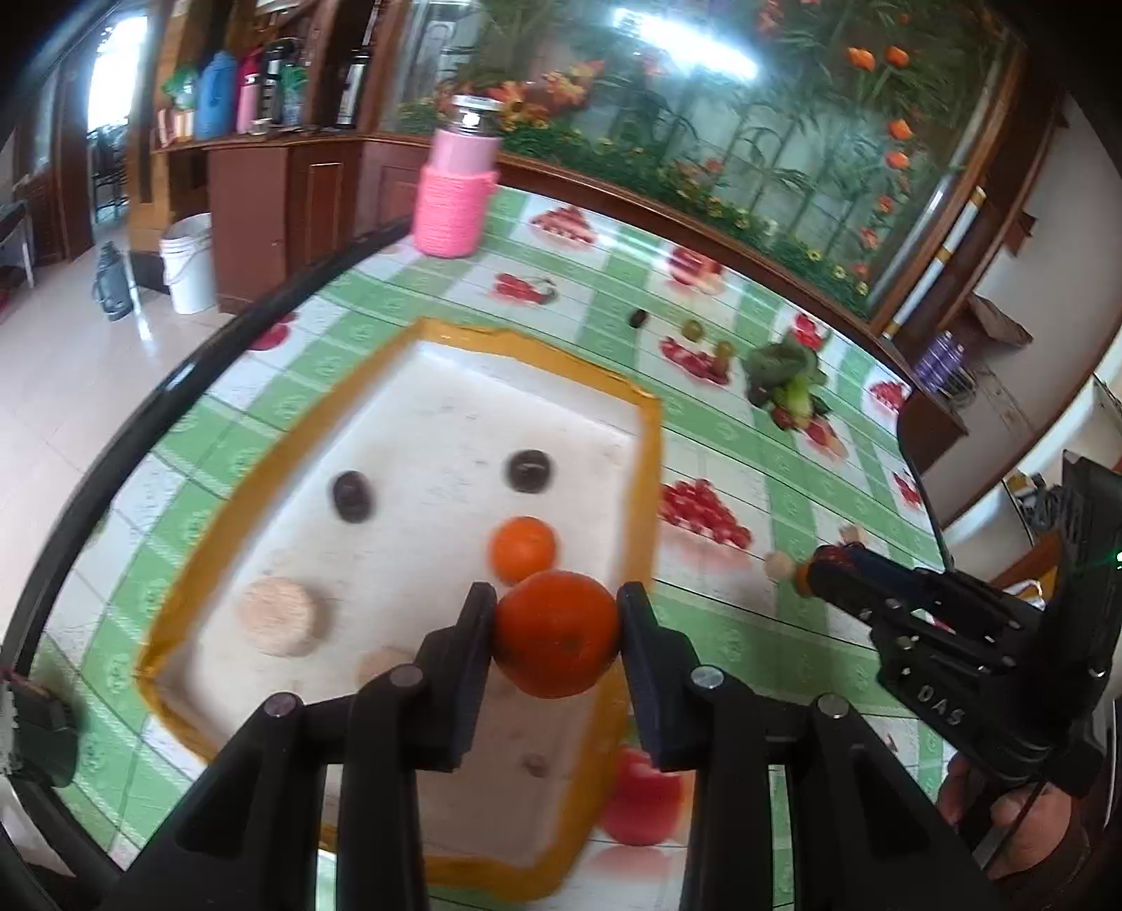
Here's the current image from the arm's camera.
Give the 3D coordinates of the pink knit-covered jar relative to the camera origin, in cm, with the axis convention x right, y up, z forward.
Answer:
(-9.4, 29.6, 33.7)
